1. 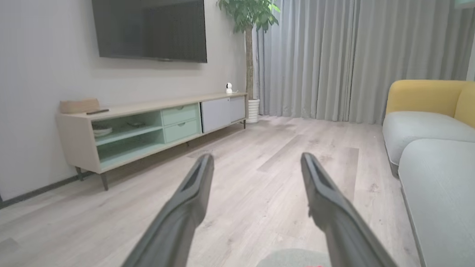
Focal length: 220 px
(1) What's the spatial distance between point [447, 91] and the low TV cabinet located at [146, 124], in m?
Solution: ~2.91 meters
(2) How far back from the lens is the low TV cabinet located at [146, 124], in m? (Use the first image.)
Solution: ~1.93 meters
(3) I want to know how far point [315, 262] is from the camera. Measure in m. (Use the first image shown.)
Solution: ~0.43 meters
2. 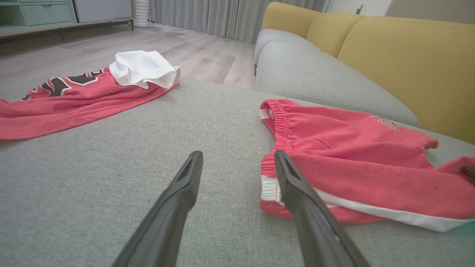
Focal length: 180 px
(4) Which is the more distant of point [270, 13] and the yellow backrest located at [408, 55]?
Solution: Point [270, 13]
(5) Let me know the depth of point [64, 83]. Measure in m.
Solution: ~0.24 meters
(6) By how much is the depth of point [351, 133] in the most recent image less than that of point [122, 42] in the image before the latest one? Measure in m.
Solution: 1.54 meters
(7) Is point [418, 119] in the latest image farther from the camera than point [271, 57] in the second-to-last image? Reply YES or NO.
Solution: NO
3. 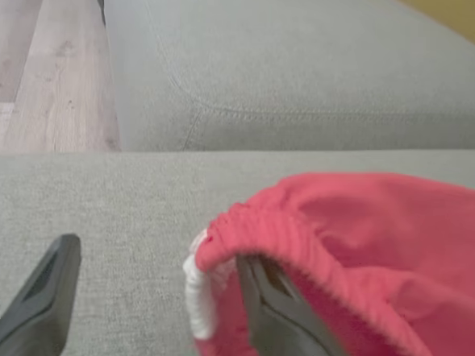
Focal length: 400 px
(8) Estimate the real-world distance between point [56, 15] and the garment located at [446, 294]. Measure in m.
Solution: ~1.71 meters
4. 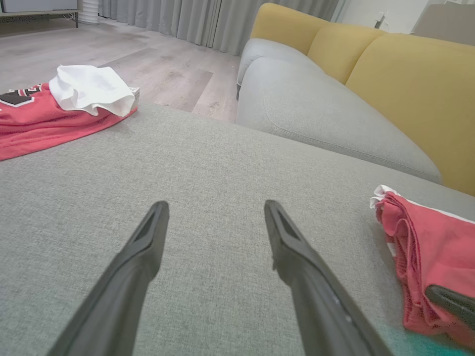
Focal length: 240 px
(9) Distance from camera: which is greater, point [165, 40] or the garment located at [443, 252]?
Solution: Point [165, 40]
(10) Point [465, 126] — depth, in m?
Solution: ~0.75 meters
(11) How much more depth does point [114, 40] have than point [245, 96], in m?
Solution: ~1.25 meters
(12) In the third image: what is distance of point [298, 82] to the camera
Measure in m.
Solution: ~0.47 meters
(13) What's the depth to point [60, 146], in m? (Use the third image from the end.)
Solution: ~0.19 meters
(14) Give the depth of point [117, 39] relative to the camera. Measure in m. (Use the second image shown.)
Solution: ~1.96 meters
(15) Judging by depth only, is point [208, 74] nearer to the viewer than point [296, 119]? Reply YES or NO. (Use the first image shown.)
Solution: YES
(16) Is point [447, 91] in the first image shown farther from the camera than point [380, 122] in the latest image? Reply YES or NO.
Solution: YES
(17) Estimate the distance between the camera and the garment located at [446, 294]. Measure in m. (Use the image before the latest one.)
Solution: ~0.12 meters
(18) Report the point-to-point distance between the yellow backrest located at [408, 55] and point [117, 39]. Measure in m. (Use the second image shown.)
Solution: ~2.53 meters
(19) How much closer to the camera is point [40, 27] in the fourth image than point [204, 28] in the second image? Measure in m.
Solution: 1.32 meters
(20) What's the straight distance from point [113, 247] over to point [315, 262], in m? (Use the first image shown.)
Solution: ~0.97 meters
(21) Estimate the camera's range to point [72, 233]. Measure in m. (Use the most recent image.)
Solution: ~0.18 meters
